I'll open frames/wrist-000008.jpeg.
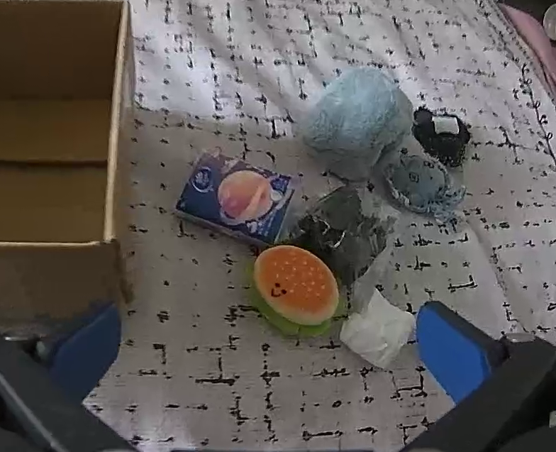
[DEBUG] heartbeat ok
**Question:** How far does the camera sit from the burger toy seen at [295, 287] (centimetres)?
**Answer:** 31.3 cm

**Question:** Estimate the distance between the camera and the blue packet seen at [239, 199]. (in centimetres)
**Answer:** 34.4 cm

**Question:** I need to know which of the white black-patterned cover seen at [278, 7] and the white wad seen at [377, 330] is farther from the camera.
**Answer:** the white black-patterned cover

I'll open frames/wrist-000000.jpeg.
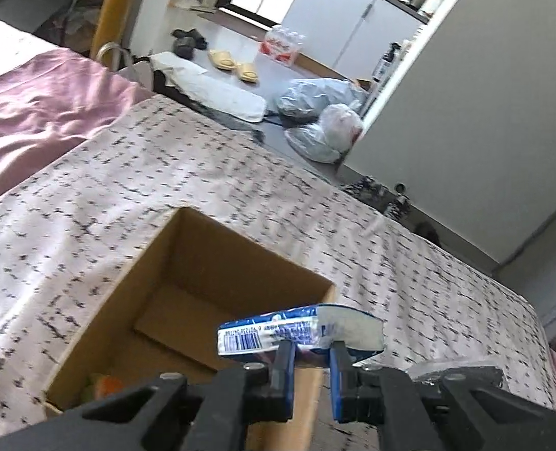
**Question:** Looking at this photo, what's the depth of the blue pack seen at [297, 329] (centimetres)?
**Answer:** 13.8 cm

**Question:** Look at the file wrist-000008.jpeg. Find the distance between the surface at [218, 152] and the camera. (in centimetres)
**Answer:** 38.6 cm

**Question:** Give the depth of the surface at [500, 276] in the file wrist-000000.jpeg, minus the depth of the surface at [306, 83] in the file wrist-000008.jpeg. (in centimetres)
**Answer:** 107.1 cm

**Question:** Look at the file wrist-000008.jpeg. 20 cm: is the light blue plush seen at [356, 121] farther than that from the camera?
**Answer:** yes

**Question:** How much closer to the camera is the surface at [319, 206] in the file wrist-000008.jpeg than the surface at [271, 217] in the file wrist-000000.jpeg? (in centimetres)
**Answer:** 15.8 cm

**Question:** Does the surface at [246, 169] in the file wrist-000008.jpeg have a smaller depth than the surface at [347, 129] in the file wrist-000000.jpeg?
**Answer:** yes

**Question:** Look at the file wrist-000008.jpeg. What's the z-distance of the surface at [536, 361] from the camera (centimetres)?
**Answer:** 8.7 cm

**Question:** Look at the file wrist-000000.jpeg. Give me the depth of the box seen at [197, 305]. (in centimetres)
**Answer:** 34.3 cm

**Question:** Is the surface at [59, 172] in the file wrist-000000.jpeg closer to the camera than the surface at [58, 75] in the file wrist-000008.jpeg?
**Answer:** no

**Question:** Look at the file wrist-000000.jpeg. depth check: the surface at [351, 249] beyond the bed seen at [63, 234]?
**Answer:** yes

